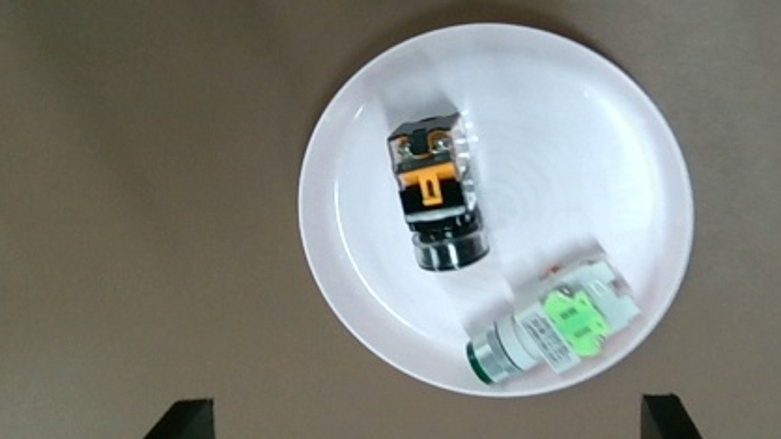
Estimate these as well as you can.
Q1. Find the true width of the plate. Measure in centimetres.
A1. 18.5 cm

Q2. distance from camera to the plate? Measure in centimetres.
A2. 33.7 cm

